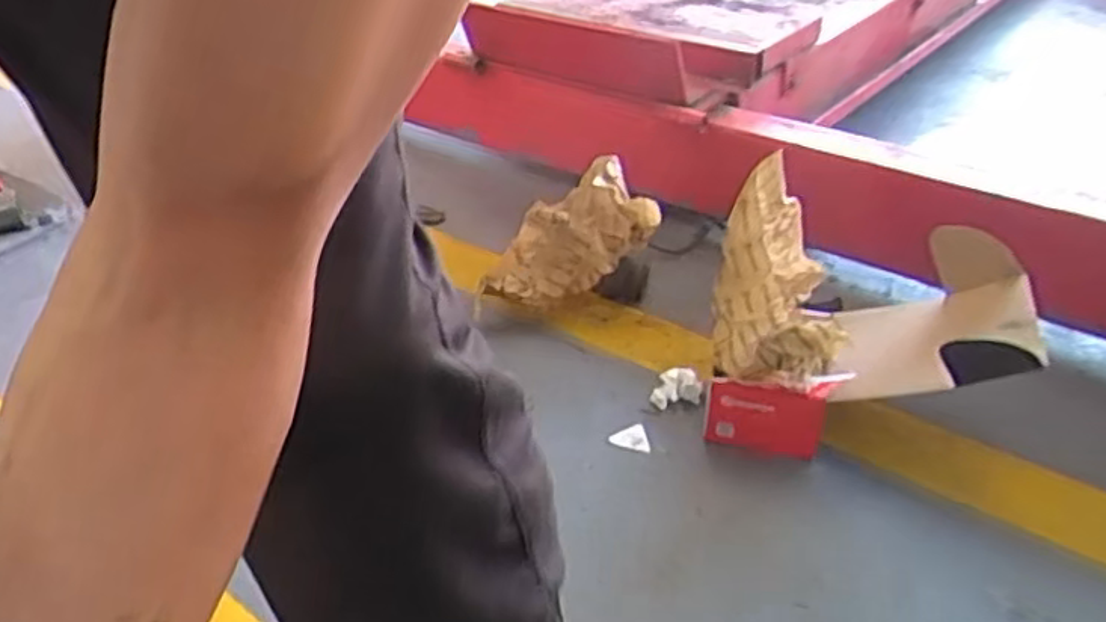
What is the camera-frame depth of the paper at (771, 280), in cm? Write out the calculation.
Edge pixels: (778, 150), (778, 381)
Physical size across the view ≈ 24.3 cm
Size in the image = 381 - 150 = 231 px
Focal length ≈ 910 px
Depth = focal length × physical size / size in the image = 910 × 24.3 / 231 = 95.7 cm
